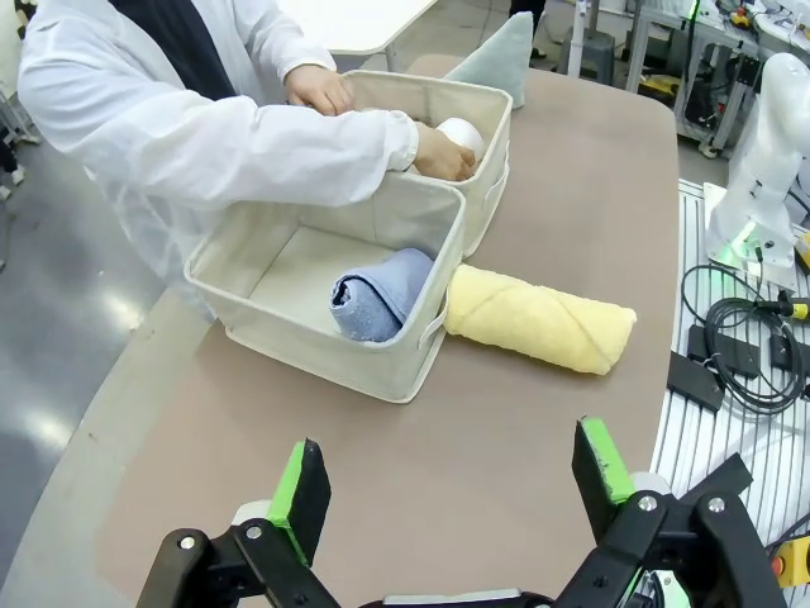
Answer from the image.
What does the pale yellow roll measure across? 0.079 m
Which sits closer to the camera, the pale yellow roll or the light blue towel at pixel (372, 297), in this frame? the light blue towel
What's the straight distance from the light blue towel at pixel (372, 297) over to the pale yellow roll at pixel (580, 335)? 0.236 m
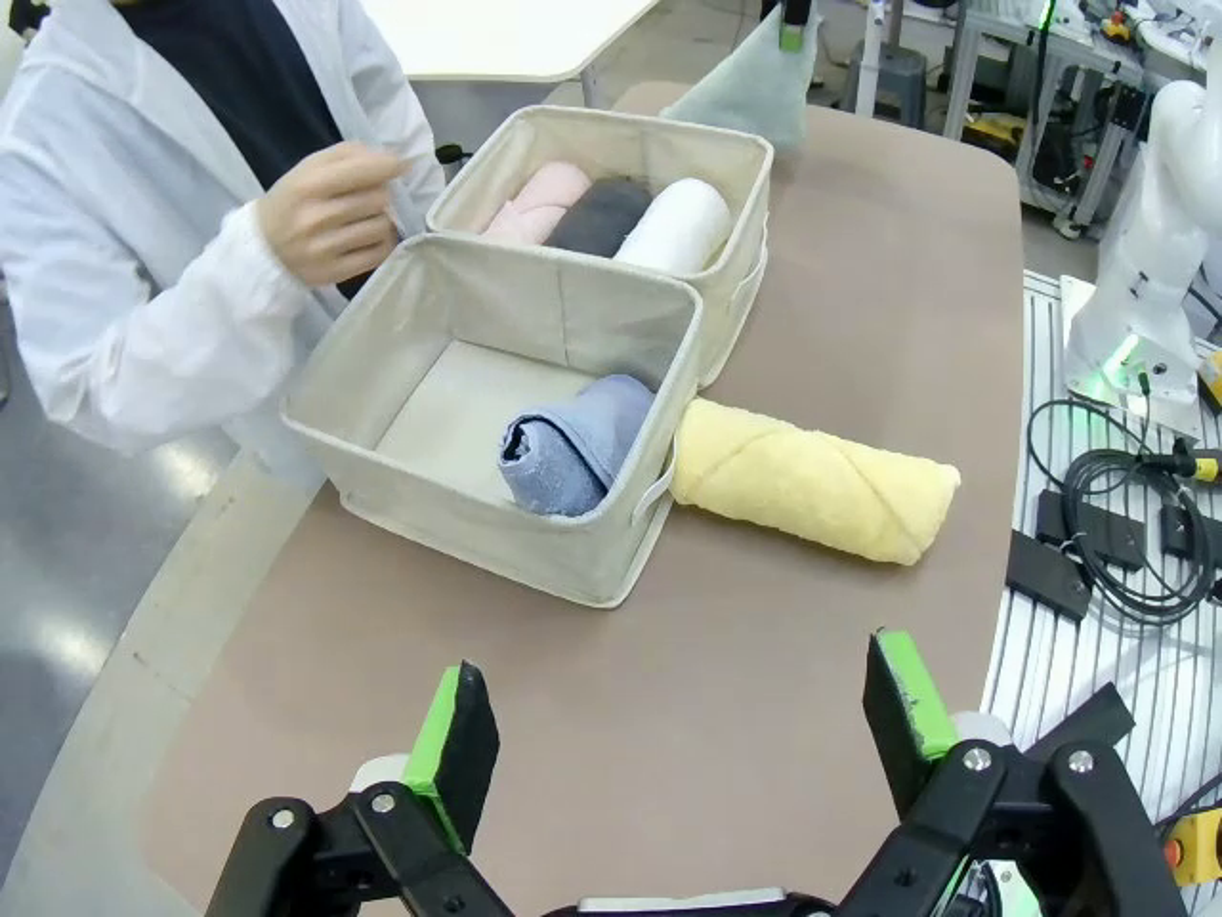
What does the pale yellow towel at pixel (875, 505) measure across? 0.078 m
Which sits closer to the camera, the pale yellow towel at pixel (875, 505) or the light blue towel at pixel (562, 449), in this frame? the light blue towel
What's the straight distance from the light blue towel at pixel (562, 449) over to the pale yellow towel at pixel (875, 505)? 0.237 m
